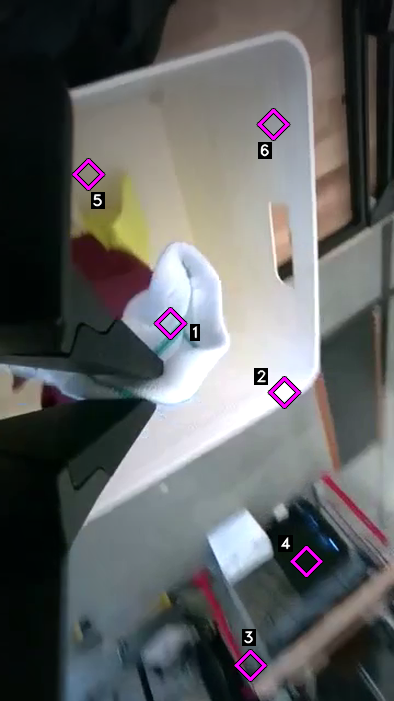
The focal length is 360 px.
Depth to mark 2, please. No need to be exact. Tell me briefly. I'd say 37 centimeters.
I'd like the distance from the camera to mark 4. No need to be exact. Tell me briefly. Maybe 254 centimeters.
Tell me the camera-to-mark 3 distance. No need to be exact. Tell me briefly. It's 233 centimeters away.
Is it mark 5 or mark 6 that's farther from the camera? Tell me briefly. I think mark 5.
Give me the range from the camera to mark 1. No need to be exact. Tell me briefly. Around 12 centimeters.
